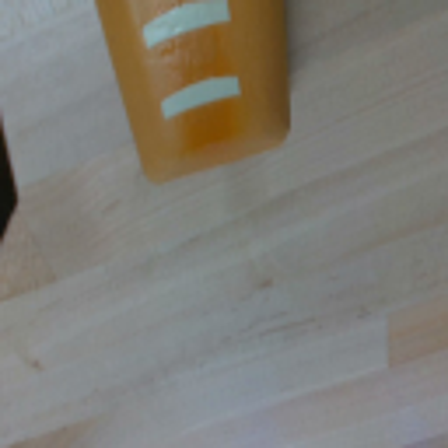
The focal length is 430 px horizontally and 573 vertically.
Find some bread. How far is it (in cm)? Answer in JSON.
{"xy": [197, 78], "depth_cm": 10.6}
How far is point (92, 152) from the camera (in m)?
0.15
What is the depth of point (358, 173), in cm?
16.3
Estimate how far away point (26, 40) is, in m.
0.13
